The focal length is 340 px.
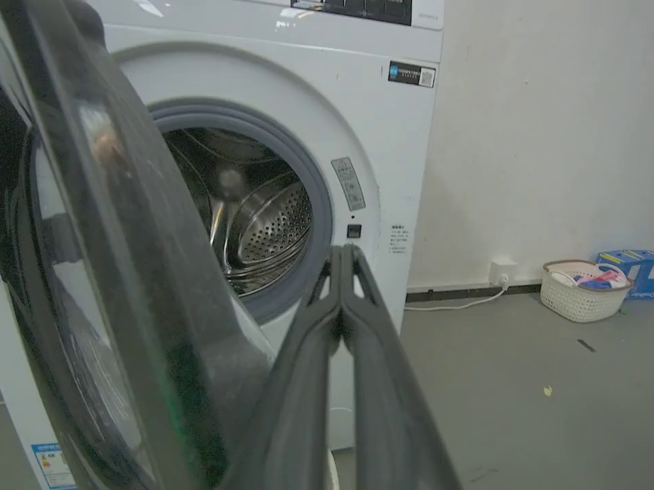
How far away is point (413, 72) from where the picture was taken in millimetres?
424

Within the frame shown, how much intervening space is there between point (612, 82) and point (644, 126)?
248 mm

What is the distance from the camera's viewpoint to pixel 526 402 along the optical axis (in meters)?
0.82

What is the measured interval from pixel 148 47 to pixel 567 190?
1.36 meters

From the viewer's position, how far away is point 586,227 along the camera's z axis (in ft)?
4.13

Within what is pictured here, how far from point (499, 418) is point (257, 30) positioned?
36.34 inches

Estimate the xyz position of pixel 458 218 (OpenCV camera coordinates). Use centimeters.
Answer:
(46.5, -9.4, 114.7)

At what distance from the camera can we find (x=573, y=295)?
114.2 centimetres

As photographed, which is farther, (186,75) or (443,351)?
(443,351)

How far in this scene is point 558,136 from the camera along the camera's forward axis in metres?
1.08

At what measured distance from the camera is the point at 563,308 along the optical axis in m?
1.18

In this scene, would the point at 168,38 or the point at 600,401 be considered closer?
the point at 168,38

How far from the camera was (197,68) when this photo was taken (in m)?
0.40

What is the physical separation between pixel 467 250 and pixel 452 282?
134 mm

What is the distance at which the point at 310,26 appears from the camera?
387 mm

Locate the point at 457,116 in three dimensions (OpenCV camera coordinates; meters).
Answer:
(0.408, -0.403, 1.007)

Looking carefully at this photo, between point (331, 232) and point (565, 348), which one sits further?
point (565, 348)

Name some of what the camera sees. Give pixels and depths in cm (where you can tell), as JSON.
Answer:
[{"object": "door", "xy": [94, 272]}, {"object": "blue box", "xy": [638, 268], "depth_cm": 123.6}]
